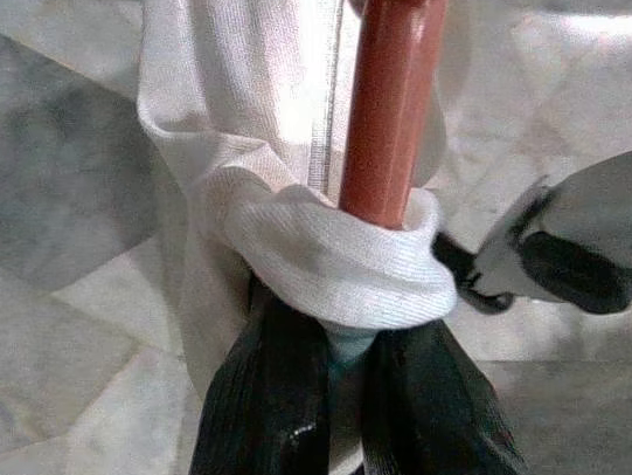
Prompt: Depth estimate for pixel column 601, row 121, please. (Unit: centimetres)
Response: 72.9 cm

Prompt: Tell me the distance from the camera to pixel column 205, row 426. (Unit: centimetres)
Response: 6.1 cm

Prompt: How far away does pixel column 484, row 418 sit from the point where this was shot? (Unit: centimetres)
Response: 6.0 cm

Prompt: Which one is farther, camera-wise: pixel column 604, row 274 or pixel column 412, row 248?
Response: Pixel column 604, row 274

Prompt: Is pixel column 164, row 449 nearer to the point the photo was taken from than pixel column 277, row 290? (Y/N)
Response: N

Prompt: Estimate the true distance between pixel column 412, row 248 and pixel column 205, row 426. (Unit: centimetres)
Response: 3.6 cm

